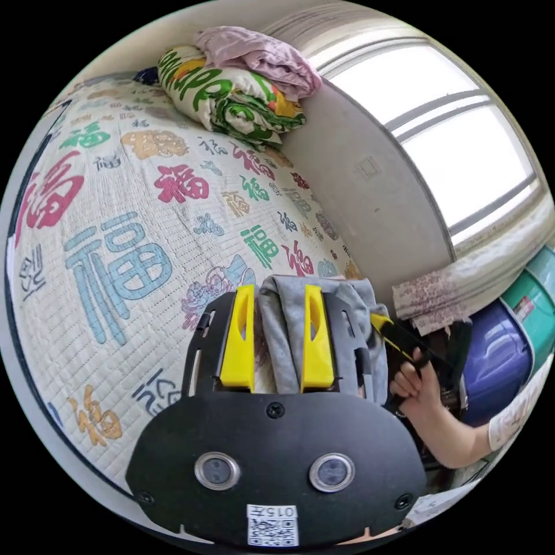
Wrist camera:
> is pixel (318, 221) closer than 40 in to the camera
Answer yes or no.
yes
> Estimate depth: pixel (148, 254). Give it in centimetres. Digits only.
20.5
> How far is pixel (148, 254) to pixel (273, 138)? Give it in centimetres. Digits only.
98.0
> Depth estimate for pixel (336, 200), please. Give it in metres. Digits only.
0.911
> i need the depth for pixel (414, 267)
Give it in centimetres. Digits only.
81.6
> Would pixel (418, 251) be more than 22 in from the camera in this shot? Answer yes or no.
yes
